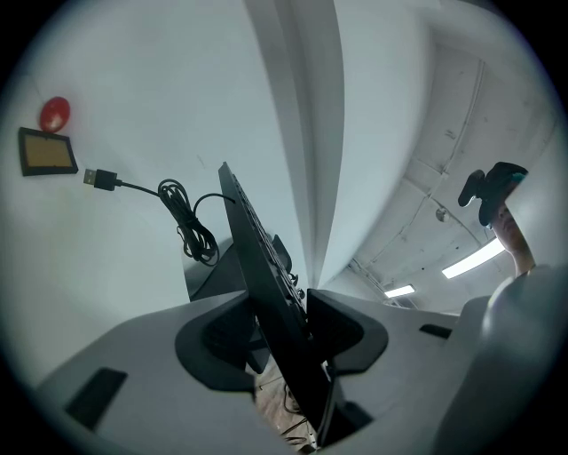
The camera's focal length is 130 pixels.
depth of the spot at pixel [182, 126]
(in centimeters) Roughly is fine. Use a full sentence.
The camera is separated from the spot at pixel [182, 126] by 21 centimeters.
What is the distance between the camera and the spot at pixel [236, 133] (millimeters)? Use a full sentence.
The range from the camera to the spot at pixel [236, 133] is 296 millimeters.
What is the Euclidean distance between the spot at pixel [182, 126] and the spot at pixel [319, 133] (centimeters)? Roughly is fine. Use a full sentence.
Measured in 3D, the distance from the spot at pixel [182, 126] to the spot at pixel [319, 133] is 40 centimeters.
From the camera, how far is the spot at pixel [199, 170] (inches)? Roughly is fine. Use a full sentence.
The z-distance from the camera to the spot at pixel [199, 170] is 12 inches.
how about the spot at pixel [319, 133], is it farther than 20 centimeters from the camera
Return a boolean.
true
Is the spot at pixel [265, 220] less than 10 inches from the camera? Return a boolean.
false
